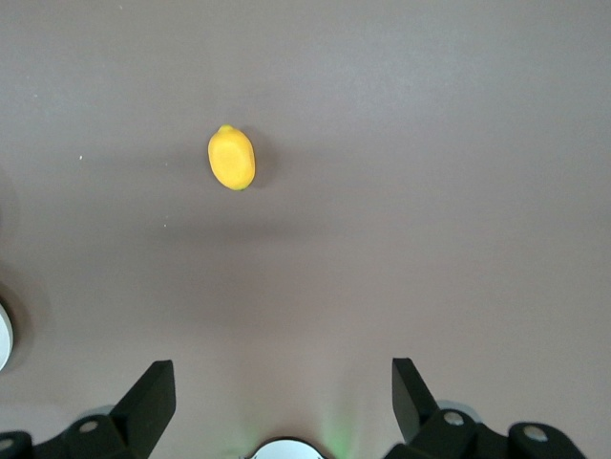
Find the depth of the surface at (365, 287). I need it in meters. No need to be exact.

Roughly 0.61 m.

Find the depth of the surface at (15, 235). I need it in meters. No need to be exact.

Roughly 0.60 m.

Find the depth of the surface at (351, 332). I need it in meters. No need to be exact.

Roughly 0.64 m.

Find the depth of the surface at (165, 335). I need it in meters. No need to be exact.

Roughly 0.65 m.

